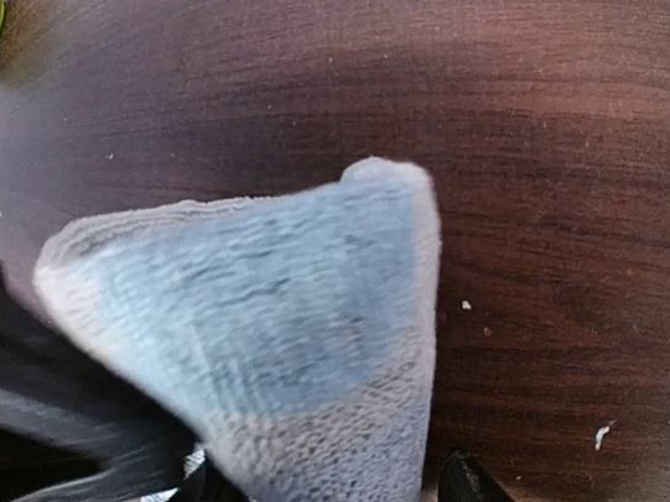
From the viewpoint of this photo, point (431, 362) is 9.6 centimetres away.
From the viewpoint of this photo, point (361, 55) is 10.5 centimetres away.
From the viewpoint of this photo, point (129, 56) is 15.1 centimetres away.
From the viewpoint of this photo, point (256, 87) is 12.1 centimetres away.
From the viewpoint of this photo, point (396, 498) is 8.6 centimetres away.
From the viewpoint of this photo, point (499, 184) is 9.2 centimetres away.
